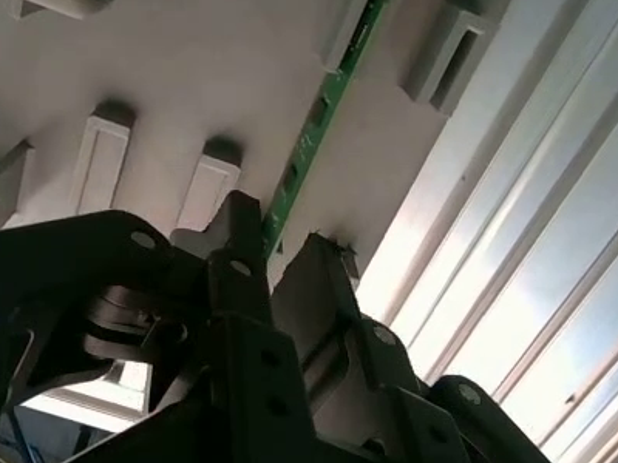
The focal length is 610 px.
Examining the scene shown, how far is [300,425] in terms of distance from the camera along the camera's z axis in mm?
81

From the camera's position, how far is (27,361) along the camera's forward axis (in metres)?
0.09

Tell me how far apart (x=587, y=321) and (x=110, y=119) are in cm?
24.9

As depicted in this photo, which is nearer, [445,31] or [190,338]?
[190,338]

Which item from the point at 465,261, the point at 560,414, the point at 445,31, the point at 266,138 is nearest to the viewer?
the point at 445,31

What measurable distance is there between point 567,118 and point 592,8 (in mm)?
42

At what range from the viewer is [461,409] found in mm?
119

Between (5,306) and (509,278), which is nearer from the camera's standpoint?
(5,306)

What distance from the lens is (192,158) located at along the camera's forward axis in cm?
25.9

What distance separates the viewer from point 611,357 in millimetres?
332

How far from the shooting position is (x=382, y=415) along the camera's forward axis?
100 millimetres

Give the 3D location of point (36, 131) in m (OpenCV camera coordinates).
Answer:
(-0.115, -0.042, 0.250)

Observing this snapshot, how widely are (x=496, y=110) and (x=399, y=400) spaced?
196 millimetres

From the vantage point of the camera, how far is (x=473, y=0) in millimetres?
242

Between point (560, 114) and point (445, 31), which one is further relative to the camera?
point (560, 114)

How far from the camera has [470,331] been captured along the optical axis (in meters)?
0.32

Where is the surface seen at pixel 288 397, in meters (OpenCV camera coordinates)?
(-0.003, 0.024, 0.086)

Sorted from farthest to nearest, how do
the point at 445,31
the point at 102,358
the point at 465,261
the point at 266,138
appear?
the point at 465,261 > the point at 266,138 > the point at 445,31 > the point at 102,358

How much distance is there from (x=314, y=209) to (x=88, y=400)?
6.76 inches

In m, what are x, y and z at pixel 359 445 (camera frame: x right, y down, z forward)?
(0.008, 0.036, 0.103)

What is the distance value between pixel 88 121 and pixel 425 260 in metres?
0.17

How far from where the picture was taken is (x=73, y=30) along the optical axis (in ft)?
0.77
